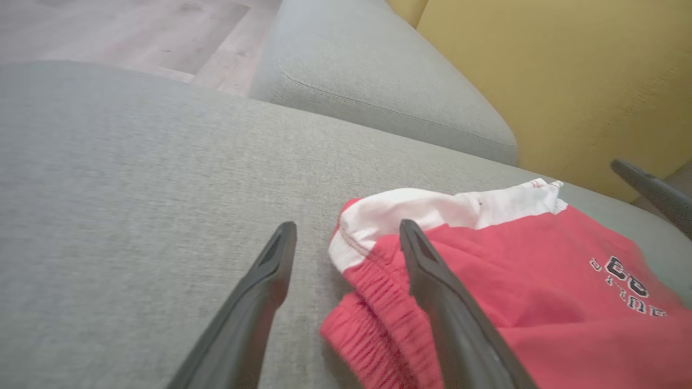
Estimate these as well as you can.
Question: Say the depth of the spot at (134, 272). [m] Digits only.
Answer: 0.113

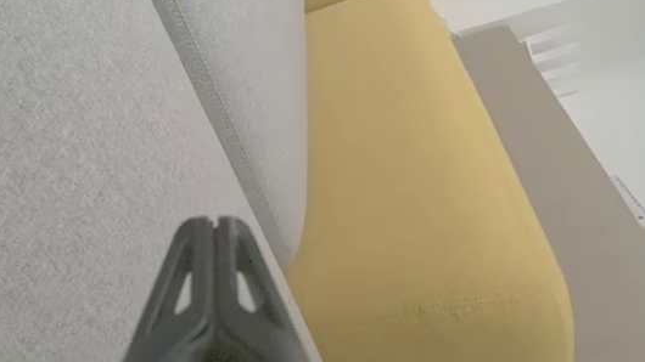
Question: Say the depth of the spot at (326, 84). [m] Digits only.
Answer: 1.330

